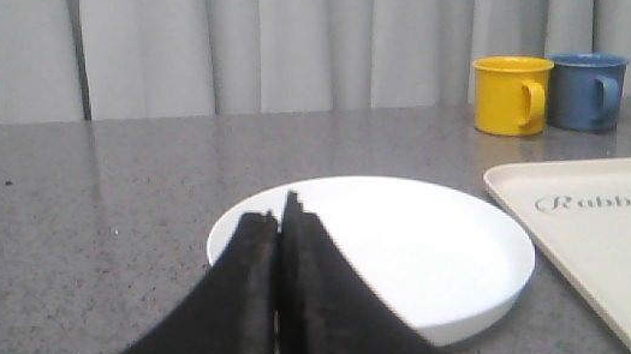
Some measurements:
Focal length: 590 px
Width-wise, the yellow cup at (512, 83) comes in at 2.8 inches.
